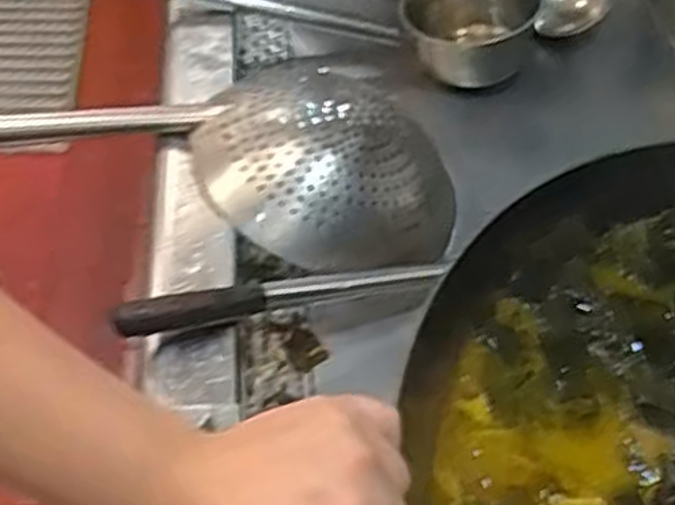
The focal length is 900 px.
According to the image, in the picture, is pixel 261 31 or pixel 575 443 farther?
pixel 261 31

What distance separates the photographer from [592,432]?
1.713ft

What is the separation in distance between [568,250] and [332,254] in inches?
11.04

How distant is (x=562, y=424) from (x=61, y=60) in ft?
6.49

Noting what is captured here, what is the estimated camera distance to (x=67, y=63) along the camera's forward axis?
223.9 cm

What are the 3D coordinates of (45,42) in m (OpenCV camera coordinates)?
(-0.723, -0.520, 2.236)

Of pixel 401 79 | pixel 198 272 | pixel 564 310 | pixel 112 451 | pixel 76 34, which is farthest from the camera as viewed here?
pixel 76 34

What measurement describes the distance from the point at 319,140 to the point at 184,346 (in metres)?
0.23

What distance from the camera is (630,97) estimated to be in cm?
121.1

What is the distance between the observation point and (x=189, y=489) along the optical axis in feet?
1.12

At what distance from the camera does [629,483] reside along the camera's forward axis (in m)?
0.50

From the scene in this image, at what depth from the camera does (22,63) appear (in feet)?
7.19

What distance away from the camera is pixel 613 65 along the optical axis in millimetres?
1210

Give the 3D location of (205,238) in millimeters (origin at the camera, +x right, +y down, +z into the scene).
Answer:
(-115, -12, 785)

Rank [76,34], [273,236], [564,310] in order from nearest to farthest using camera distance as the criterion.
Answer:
[564,310]
[273,236]
[76,34]

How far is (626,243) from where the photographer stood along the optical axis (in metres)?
0.61

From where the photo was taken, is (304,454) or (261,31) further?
(261,31)

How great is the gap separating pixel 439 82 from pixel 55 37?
1497mm

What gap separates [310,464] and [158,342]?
38.6cm

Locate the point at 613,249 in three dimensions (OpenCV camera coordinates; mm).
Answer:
(190, -2, 613)

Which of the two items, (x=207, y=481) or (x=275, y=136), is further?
(x=275, y=136)

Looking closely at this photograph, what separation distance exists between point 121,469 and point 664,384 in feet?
1.15

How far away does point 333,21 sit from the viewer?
1.06 metres
